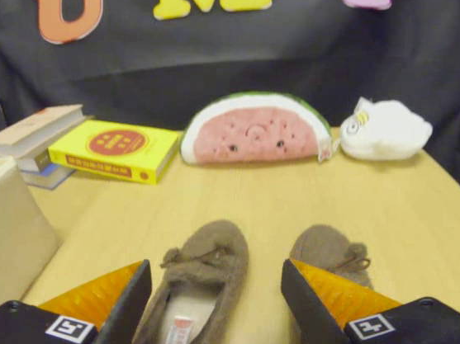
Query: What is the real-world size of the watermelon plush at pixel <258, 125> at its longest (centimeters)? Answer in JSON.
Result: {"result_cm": 27}
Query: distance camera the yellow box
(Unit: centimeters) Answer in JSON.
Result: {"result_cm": 52}
